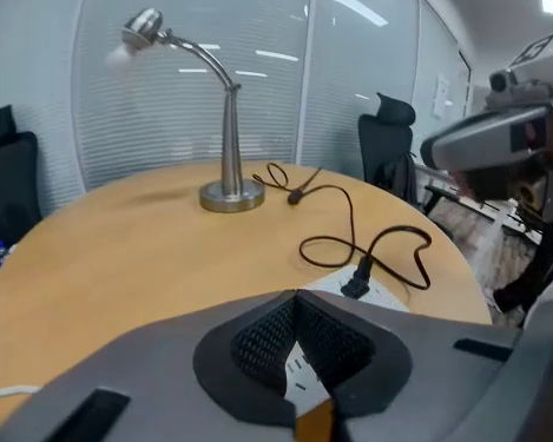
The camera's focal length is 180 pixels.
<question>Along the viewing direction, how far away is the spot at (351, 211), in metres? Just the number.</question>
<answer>0.371</answer>
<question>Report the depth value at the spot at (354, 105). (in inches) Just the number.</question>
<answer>35.9</answer>
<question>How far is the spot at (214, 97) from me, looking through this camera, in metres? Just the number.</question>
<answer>0.654</answer>
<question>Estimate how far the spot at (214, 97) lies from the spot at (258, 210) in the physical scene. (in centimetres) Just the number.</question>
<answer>63.2</answer>
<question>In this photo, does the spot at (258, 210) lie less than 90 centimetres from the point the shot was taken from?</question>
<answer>Yes</answer>
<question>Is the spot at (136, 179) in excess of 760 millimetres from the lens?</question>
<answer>No</answer>
